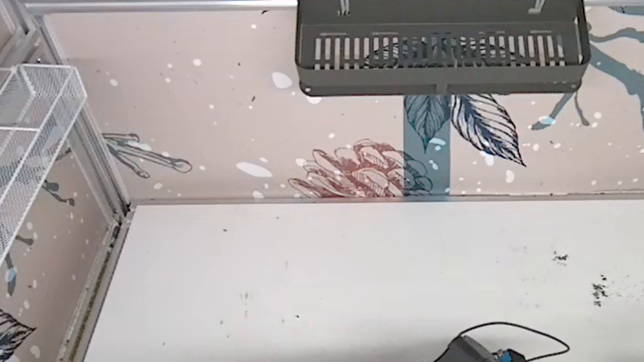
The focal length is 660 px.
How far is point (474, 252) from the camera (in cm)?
117.9
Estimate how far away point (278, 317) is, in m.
1.088
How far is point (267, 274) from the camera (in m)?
1.148
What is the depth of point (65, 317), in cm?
115.1
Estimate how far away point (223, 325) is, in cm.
108.2
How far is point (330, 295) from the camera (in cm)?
111.3
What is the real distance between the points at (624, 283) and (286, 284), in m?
0.576
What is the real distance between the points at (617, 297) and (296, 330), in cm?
53.4
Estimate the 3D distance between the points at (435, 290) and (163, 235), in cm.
51.7
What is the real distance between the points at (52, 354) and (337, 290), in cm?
48.1
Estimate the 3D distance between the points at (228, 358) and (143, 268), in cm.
26.5
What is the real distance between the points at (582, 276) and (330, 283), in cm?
43.0
